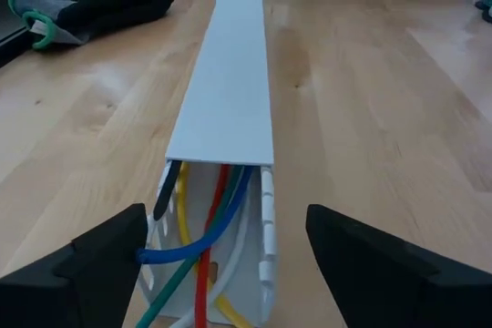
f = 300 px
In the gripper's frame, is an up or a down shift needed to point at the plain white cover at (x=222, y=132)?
up
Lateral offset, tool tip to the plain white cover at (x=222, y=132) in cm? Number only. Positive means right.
-0.1
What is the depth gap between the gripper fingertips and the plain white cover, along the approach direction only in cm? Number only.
3.9
